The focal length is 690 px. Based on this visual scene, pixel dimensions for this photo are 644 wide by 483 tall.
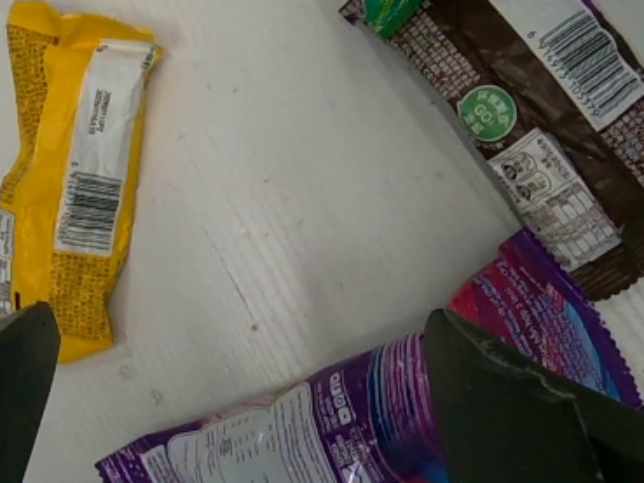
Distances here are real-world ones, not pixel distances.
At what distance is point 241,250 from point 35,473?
12.9cm

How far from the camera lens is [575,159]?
7.82 inches

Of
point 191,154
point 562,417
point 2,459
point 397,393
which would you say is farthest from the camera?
point 191,154

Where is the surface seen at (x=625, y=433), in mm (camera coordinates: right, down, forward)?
(37, 23, 86)

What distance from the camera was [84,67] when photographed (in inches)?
9.28

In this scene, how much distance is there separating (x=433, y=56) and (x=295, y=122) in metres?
0.055

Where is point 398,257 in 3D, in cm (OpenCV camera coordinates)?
(2.5, 0.5, 23.2)

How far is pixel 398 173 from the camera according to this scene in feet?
0.759

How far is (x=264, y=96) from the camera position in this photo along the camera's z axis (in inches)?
9.53

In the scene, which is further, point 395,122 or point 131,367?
point 131,367

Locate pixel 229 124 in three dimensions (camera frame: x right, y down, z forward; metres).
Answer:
(-0.034, -0.042, 0.245)

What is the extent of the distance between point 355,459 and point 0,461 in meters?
0.108

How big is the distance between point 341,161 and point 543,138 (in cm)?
6.7

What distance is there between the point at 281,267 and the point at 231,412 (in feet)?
0.174

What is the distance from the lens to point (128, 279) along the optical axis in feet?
0.841

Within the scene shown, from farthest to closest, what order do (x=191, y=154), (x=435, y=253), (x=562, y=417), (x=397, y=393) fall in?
(x=191, y=154) > (x=435, y=253) > (x=397, y=393) > (x=562, y=417)

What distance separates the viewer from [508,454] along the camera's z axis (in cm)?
10.4

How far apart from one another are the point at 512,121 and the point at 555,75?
0.055 ft

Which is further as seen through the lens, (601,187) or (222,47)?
(222,47)

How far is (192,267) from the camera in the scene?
0.250 metres

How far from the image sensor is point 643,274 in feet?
0.684

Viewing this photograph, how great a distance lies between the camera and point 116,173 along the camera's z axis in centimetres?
24.4

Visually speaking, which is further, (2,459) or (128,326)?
(128,326)
